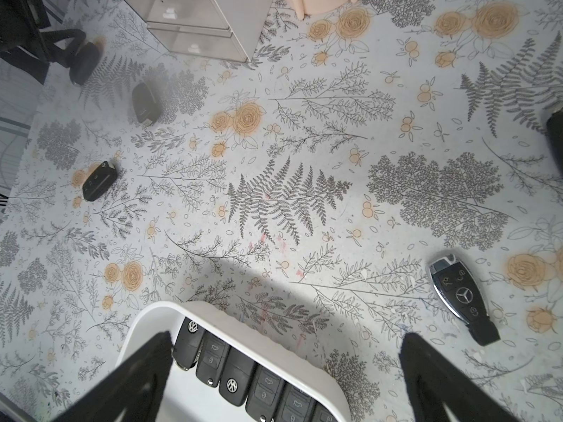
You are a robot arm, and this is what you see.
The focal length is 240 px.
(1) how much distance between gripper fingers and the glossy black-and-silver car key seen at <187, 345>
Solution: 238 millimeters
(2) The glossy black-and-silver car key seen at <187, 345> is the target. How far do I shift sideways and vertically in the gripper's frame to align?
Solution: 117 millimeters left; 169 millimeters down
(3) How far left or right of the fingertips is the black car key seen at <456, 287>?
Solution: 153 millimeters right
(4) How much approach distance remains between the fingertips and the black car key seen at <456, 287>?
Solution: 100 millimeters
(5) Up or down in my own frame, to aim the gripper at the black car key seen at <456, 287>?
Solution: down
